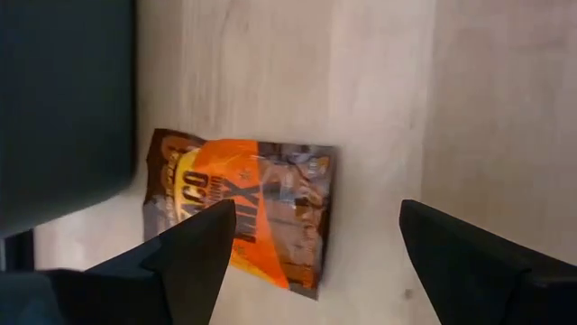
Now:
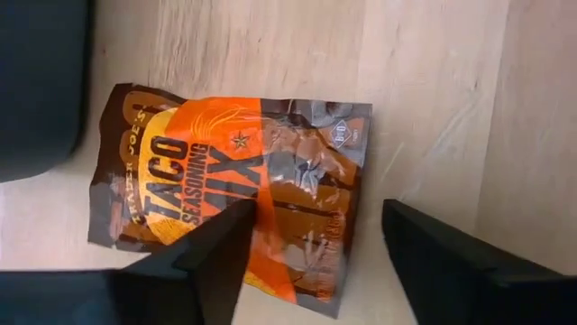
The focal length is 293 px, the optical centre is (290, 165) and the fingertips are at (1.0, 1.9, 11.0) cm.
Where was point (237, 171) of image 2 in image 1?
[243, 196]
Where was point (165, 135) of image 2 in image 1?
[192, 170]
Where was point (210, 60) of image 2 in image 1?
[221, 110]
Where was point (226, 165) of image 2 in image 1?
[235, 192]
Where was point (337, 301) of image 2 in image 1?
[317, 288]
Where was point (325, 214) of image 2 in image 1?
[303, 226]
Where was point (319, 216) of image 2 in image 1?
[299, 227]
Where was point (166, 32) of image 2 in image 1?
[188, 90]
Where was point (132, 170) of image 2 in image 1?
[171, 194]
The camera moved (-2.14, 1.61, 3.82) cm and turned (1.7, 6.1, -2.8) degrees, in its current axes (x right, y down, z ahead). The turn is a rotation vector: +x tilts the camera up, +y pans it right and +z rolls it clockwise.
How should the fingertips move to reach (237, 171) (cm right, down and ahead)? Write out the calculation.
In image 1: (243, 196)
Lens distortion: small
With the camera's turn undone = (243, 196) rotated by (-1.7, -6.1, 2.8) degrees = (208, 202)
Shift in y = 202 − 171 = 31 px
Pixels from centre = 202 − 165 = 37 px
Depth = (focal length × move down − pixels from centre × move ahead) ÷ shift = (293 × 1.61 − 37 × 3.82) ÷ 31 = (471.73 − 141.34) ÷ 31 = 330.39 ÷ 31 = 10.7 cm
Right of the camera = (x − centre x) × depth ÷ focal length = (237 − 290) × 10.7 ÷ 293 = -1.9 cm
Down from the camera = (y − centre y) × depth ÷ focal length = (171 − 165) × 10.7 ÷ 293 = 0.2 cm
From the fingertips = (right, down, depth) − fingertips = (-1.9, 0.2, 10.7) − (1.0, 1.9, 11.0) = (-2.9, -1.7, -0.3) cm
Between the fingers? maybe
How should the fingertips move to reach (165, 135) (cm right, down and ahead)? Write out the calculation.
In image 1: (192, 170)
Lens distortion: small
With the camera's turn undone = (192, 170) rotated by (-1.7, -6.1, 2.8) degrees = (155, 173)
Shift in y = 173 − 135 = 38 px
Pixels from centre = 173 − 165 = 8 px
Depth = (focal length × move down − pixels from centre × move ahead) ÷ shift = (293 × 1.61 − 8 × 3.82) ÷ 38 = (471.73 − 30.56) ÷ 38 = 441.17 ÷ 38 = 11.6 cm
Right of the camera = (x − centre x) × depth ÷ focal length = (165 − 290) × 11.6 ÷ 293 = -4.9 cm
Down from the camera = (y − centre y) × depth ÷ focal length = (135 − 165) × 11.6 ÷ 293 = -1.2 cm
From the fingertips = (right, down, depth) − fingertips = (-4.9, -1.2, 11.6) − (1.0, 1.9, 11.0) = (-5.9, -3.1, 0.6) cm
Between the fingers? no
